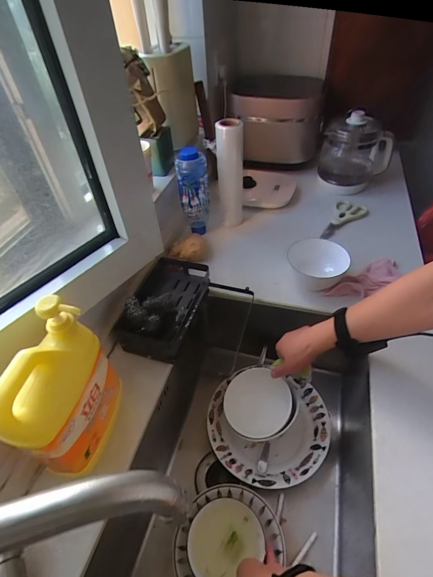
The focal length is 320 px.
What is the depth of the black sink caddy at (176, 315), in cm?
61.8
